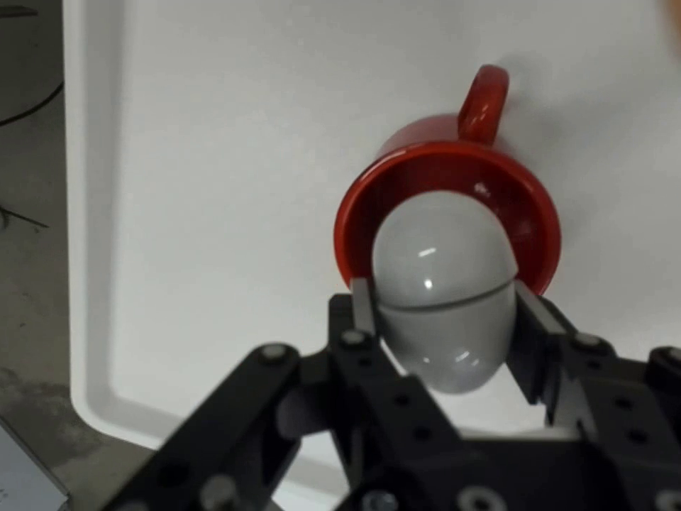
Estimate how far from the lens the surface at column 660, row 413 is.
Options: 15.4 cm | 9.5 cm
9.5 cm
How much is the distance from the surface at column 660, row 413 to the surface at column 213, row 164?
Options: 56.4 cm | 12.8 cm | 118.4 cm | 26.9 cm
26.9 cm
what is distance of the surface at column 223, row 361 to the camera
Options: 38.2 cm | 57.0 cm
38.2 cm
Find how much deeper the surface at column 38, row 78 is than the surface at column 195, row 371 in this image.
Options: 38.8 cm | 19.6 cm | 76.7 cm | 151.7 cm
76.7 cm
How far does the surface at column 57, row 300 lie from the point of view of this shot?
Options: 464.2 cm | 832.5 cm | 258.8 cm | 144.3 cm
144.3 cm
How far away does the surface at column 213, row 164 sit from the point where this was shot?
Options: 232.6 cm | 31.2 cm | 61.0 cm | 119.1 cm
31.2 cm
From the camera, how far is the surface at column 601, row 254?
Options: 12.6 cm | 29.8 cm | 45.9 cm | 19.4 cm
29.8 cm
